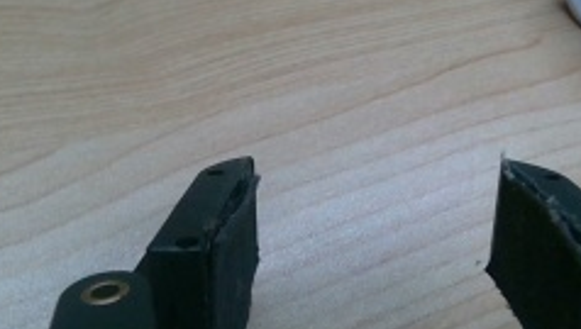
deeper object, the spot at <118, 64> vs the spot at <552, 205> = The spot at <118, 64>
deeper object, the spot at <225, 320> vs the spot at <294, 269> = The spot at <294, 269>
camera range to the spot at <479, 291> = 12 cm
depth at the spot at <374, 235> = 13 cm
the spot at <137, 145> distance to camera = 13 cm
